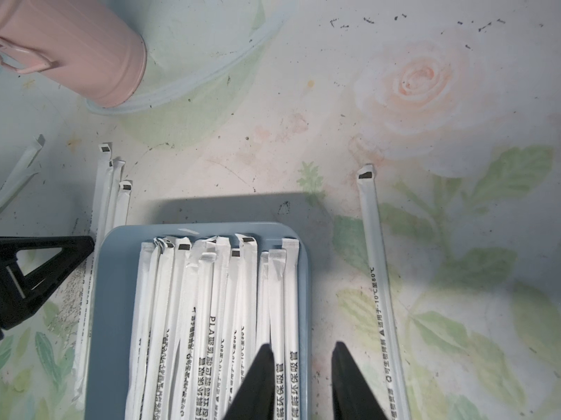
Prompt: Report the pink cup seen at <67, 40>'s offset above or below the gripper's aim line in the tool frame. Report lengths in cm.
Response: 12.6 centimetres up.

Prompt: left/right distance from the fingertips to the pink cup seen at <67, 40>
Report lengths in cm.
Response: 20.4 centimetres to the left.

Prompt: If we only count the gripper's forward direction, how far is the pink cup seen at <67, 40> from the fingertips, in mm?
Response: Approx. 188 millimetres.

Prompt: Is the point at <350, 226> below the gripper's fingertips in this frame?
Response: No.

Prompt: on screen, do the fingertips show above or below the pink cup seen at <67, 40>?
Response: Below.

